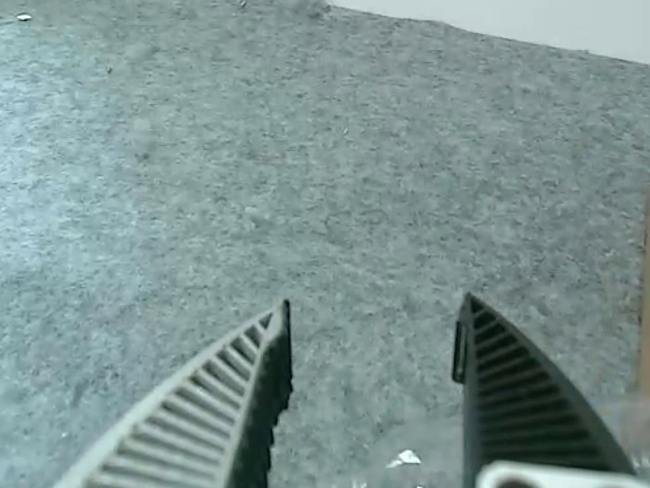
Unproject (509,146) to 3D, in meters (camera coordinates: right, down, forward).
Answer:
(0.109, -0.058, 0.344)

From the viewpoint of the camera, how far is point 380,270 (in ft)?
0.906

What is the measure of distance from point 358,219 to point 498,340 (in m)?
0.184

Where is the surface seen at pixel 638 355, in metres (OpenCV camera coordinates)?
(0.132, 0.047, 0.245)

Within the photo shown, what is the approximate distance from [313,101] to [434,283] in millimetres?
160

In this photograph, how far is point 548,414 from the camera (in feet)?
0.314

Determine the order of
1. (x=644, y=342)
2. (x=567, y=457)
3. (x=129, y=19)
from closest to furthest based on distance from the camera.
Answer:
(x=567, y=457), (x=644, y=342), (x=129, y=19)

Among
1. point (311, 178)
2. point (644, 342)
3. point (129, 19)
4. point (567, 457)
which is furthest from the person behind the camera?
point (129, 19)

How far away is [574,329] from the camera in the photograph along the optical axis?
0.834 feet

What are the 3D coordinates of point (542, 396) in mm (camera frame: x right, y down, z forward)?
(37, 26, 100)

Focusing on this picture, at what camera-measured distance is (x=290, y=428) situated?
22.4 centimetres

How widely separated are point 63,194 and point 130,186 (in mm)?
33

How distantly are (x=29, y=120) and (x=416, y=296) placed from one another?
25.2cm

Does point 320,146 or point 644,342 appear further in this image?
point 320,146

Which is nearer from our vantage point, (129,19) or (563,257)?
(563,257)

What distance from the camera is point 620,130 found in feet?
1.170

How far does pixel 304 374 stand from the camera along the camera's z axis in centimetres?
23.9

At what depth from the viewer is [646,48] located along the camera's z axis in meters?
0.408

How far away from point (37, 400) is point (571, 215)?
25.8cm

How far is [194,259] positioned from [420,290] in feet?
0.346

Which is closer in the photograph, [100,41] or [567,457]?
[567,457]

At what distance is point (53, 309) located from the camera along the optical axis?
26.3 centimetres

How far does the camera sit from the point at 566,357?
0.803 ft
